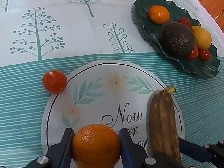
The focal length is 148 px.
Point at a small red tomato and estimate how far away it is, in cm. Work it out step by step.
Location: (55, 81)
Edge pixels: (42, 81), (67, 81)
Span in pixels = 67 - 42 = 25 px
Real span ~ 2.9 cm
Distance = focal length * real span / span in pixels = 148 * 2.9 / 25 = 17.2 cm
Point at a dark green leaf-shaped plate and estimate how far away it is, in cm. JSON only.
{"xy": [205, 70], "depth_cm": 24.3}
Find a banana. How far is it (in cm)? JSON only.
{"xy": [163, 122], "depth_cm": 15.6}
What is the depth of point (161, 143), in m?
0.147
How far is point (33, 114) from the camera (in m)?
0.164
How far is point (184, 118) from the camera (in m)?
0.205
